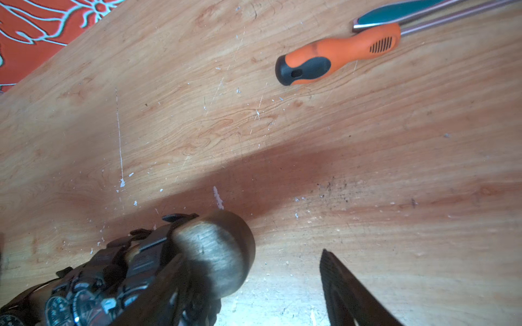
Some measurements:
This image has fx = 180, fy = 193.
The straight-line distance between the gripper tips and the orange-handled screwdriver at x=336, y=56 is 0.176 meters.
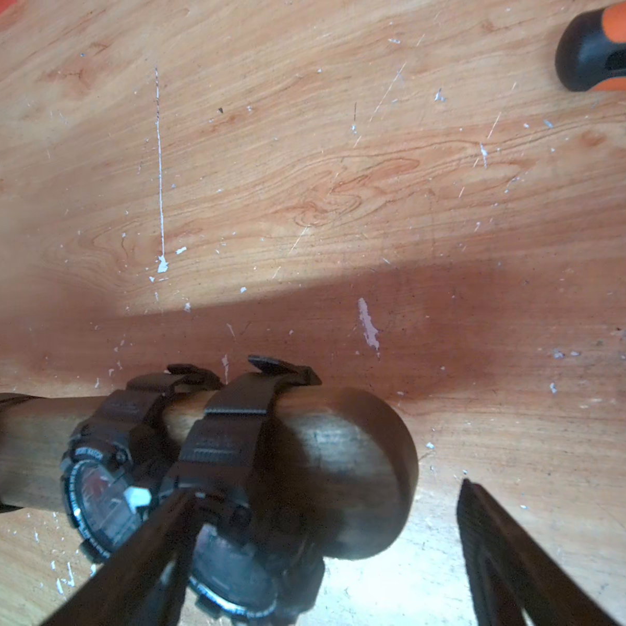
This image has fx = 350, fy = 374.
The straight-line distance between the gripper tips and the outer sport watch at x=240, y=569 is 0.033 meters.
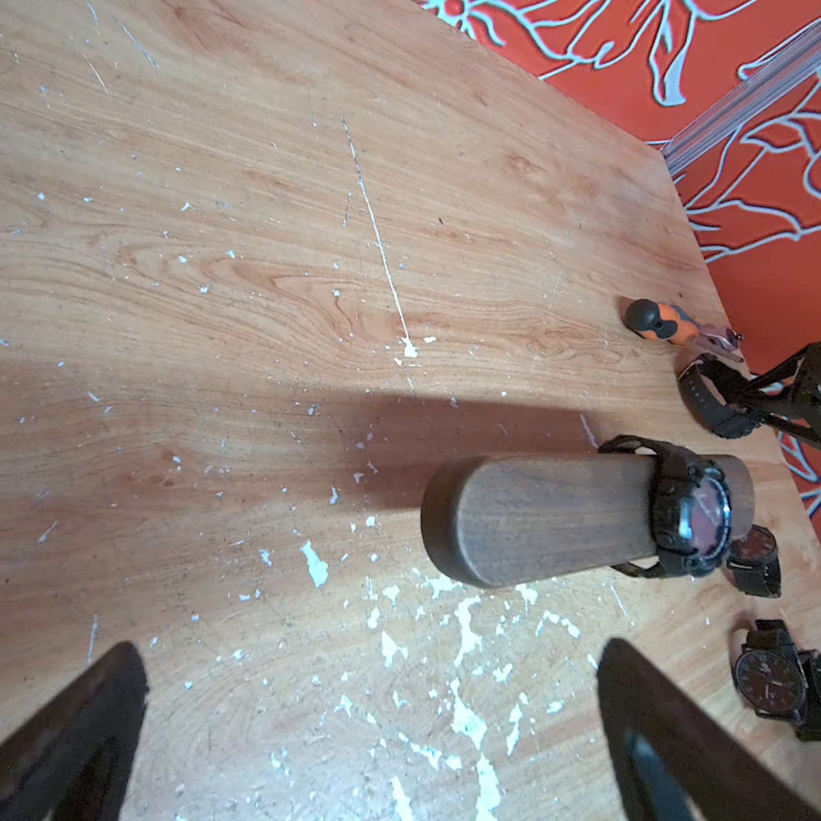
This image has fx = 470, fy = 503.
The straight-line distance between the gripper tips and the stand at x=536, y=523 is 0.116 meters.
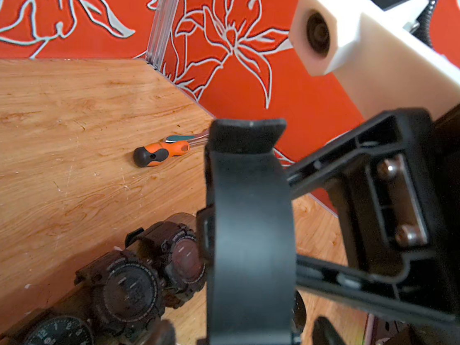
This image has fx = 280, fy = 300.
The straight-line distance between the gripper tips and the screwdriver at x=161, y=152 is 0.365 meters.
